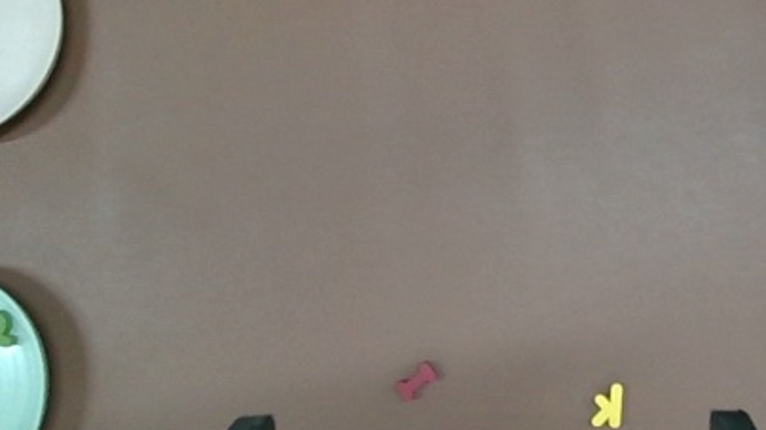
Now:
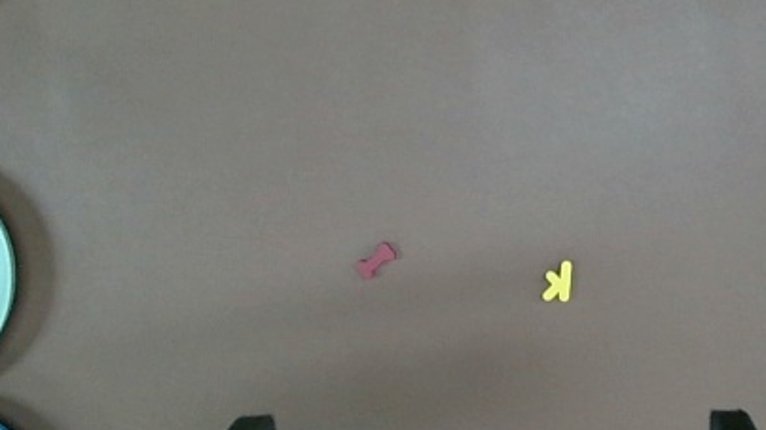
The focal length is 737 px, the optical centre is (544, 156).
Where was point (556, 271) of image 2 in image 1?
[606, 395]
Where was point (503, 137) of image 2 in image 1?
[550, 251]
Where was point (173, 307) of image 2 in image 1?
[205, 429]
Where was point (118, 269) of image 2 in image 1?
[151, 387]
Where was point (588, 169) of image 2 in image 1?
[638, 285]
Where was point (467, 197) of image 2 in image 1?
[512, 314]
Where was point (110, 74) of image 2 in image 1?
[157, 186]
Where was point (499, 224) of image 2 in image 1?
[545, 343]
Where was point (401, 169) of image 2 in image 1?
[444, 284]
